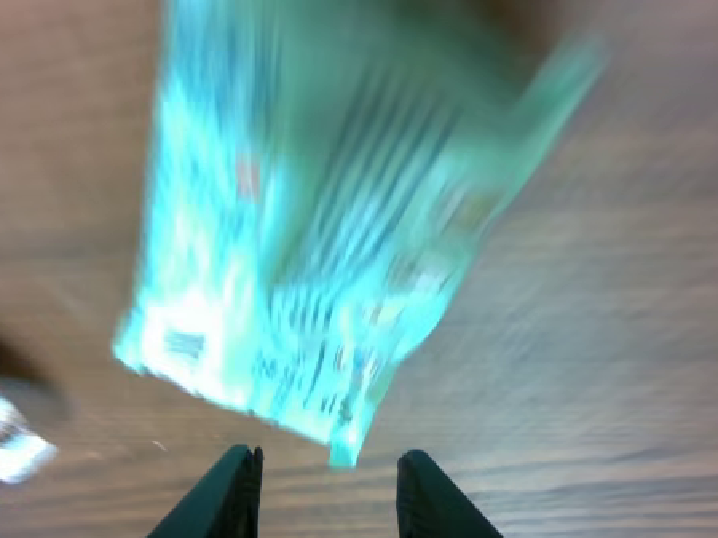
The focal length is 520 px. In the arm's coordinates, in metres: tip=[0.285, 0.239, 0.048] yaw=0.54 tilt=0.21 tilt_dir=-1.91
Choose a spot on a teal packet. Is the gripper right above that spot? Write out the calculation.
Teal packet: pixel (356, 125)
Spot straight below the gripper: (358, 343)
Gap right in the image ≈ -0.001 m
Gap up in the image ≈ 0.054 m
Image right, in the arm's axes = (cos(yaw), sin(yaw)) = (cos(0.54), sin(0.54)) = (0.858, 0.514)
Image up, in the arm's axes = (-sin(yaw), cos(yaw)) = (-0.514, 0.858)
Move = gap right × image right + gap up × image up = -0.001 × (0.858, 0.514) + 0.054 × (-0.514, 0.858) = (-0.029, 0.046) m
Target = tip + move = (0.285, 0.239) + (-0.029, 0.046) = (0.256, 0.285) m
Distance to move = √((-0.029)² + 0.046²) = 0.054 m
Lined up (within 0.02 m)? 0.054 ≥ 0.02, so no
